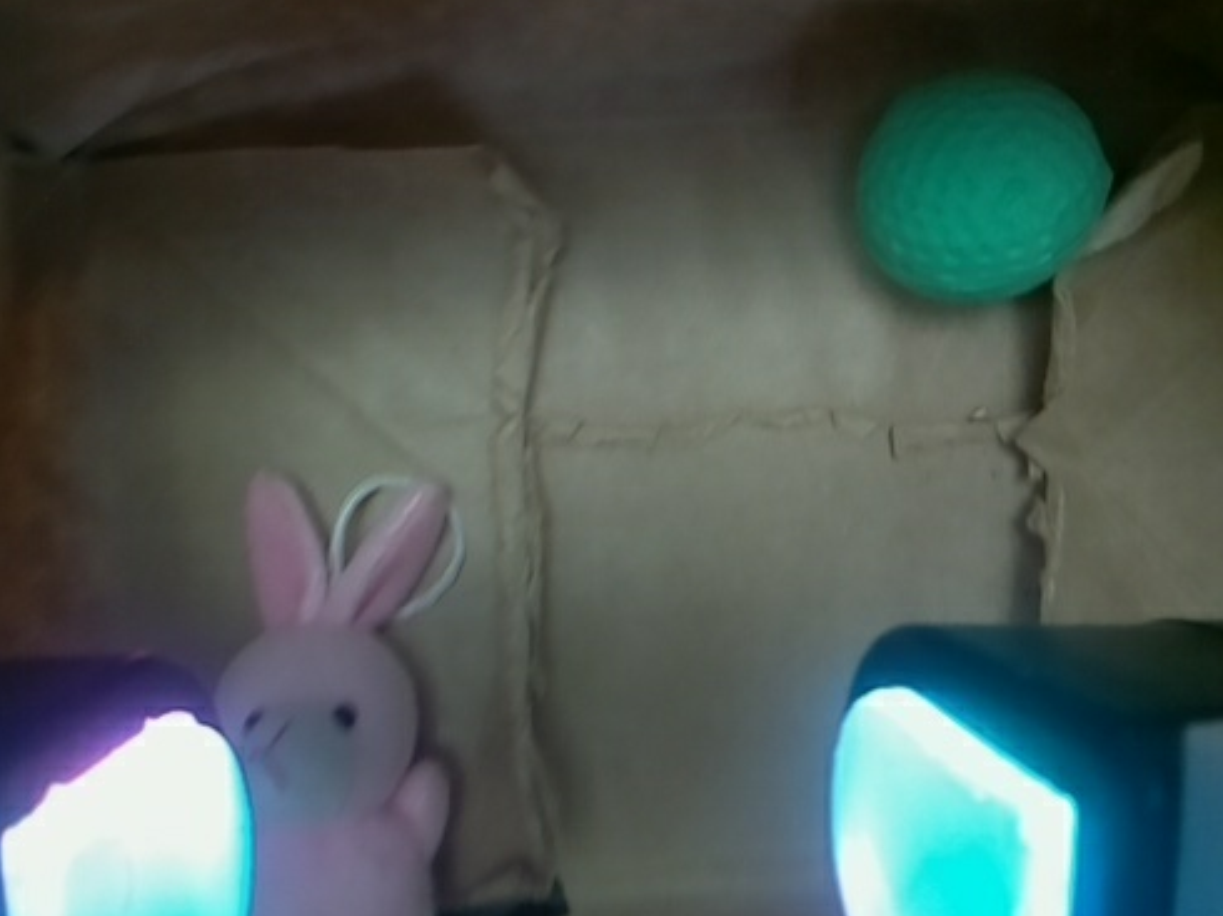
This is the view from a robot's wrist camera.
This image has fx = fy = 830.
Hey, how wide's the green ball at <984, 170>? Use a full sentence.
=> The green ball at <984, 170> is approximately 0.039 m in width.
